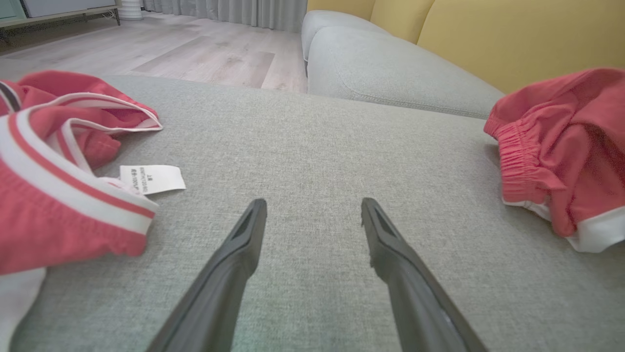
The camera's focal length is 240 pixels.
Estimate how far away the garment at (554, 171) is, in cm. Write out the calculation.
Actual size ≈ 10.9 cm
Edge pixels: (554, 78), (554, 230)
Size in pixels = 230 - 78 = 152 px
Depth = focal length · actual size / size in pixels = 240 · 10.9 / 152 = 17.2 cm
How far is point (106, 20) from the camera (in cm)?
219.8
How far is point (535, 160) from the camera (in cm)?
15.9
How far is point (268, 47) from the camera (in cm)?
219.0
